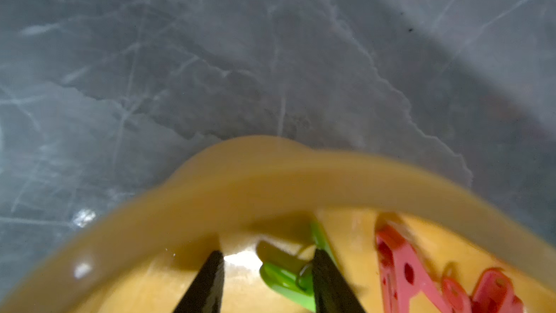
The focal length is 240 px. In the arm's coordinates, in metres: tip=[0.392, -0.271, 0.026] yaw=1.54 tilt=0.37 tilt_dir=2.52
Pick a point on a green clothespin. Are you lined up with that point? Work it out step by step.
Green clothespin: at (291, 283)
Spot straight below the gripper: (272, 261)
Error right in the picture ≈ 0.007 m
Error up in the picture ≈ -0.007 m
Picture right, in the arm's axes = (cos(yaw), sin(yaw)) = (cos(1.54), sin(1.54)) = (0.031, 1.000)
Picture up, in the arm's axes = (-sin(yaw), cos(yaw)) = (-1.000, 0.031)
Move = error right · picture right + error up · picture up = 0.007 · (0.031, 1.000) + (-0.007) · (-1.000, 0.031) = (0.007, 0.007) m
New position = tip + move = (0.392, -0.271) + (0.007, 0.007) = (0.399, -0.264) m
Length of the move = √(0.007² + 0.007²) = 0.010 m
Lined up (within 0.02 m)? 0.010 < 0.02, so yes
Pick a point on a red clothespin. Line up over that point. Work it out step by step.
Red clothespin: at (405, 278)
Spot straight below the gripper: (272, 261)
Error right in the picture ≈ 0.056 m
Error up in the picture ≈ -0.010 m
Picture right, in the arm's axes = (cos(yaw), sin(yaw)) = (cos(1.54), sin(1.54)) = (0.031, 1.000)
Picture up, in the arm's axes = (-sin(yaw), cos(yaw)) = (-1.000, 0.031)
Move = error right · picture right + error up · picture up = 0.056 · (0.031, 1.000) + (-0.010) · (-1.000, 0.031) = (0.012, 0.056) m
New position = tip + move = (0.392, -0.271) + (0.012, 0.056) = (0.404, -0.215) m
Length of the move = √(0.012² + 0.056²) = 0.057 m
Lined up before moving (within 0.02 m)? 0.057 ≥ 0.02, so no
